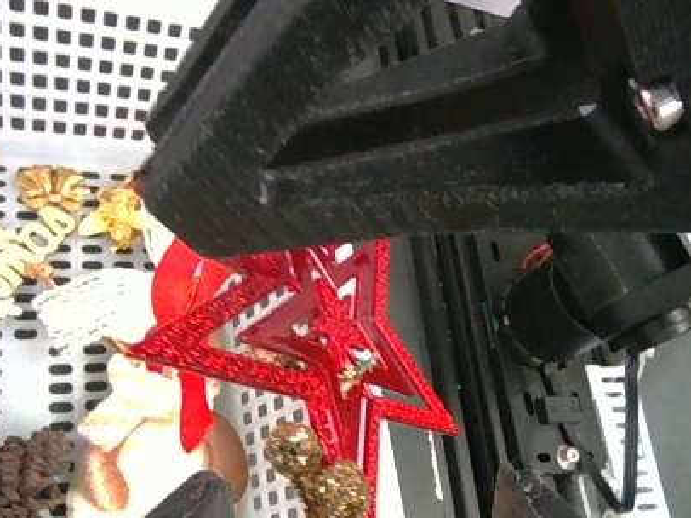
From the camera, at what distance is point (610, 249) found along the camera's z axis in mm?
340

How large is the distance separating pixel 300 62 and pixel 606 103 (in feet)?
0.13

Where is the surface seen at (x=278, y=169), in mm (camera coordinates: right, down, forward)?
(-9, -12, 91)

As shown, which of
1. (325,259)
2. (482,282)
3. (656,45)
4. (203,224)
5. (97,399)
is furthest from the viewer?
(482,282)

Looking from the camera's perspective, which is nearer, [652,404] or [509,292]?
[509,292]

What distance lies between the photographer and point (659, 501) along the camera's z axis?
0.44 m

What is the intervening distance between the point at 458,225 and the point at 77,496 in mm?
268

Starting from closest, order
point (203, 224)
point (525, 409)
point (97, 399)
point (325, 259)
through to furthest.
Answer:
point (203, 224)
point (325, 259)
point (97, 399)
point (525, 409)

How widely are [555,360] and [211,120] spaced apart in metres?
0.39

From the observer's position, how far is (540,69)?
99 millimetres

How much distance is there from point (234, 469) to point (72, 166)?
0.632 feet

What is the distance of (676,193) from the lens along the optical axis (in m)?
0.08

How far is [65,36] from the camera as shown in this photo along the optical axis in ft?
1.09

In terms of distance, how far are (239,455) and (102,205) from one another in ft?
0.51

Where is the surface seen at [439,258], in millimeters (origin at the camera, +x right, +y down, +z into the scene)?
(67, 0, 471)

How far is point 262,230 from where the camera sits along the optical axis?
9.1 cm

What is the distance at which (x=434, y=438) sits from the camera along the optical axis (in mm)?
398

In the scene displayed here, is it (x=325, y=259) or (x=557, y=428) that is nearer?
(x=325, y=259)

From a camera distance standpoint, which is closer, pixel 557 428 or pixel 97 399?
pixel 97 399

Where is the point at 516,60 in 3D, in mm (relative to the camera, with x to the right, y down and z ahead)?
(26, -30, 102)

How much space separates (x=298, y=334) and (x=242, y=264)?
0.02 metres

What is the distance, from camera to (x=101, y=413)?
0.31m

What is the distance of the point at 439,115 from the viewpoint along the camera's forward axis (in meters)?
0.10
